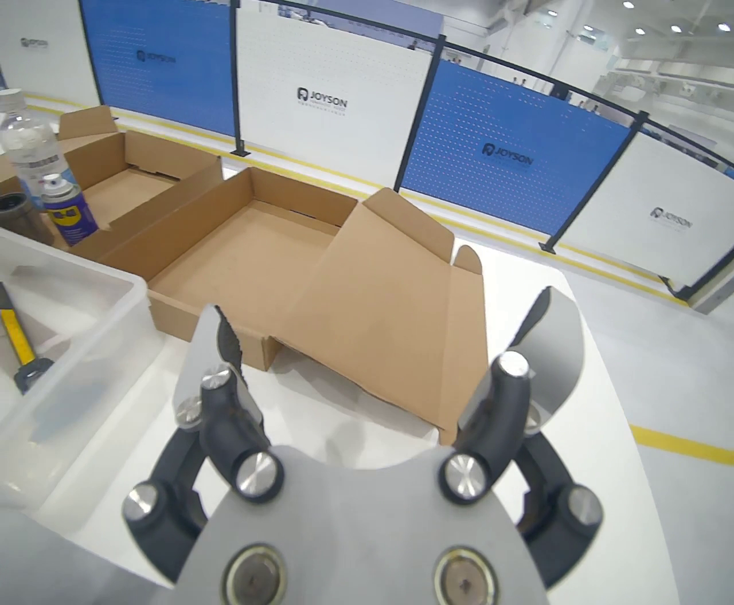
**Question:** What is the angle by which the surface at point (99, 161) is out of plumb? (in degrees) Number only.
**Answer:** 13

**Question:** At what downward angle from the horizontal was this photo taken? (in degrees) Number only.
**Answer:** 47

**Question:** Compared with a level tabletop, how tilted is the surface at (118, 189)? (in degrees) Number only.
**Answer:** 0

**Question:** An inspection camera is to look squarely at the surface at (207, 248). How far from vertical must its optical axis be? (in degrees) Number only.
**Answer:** 1

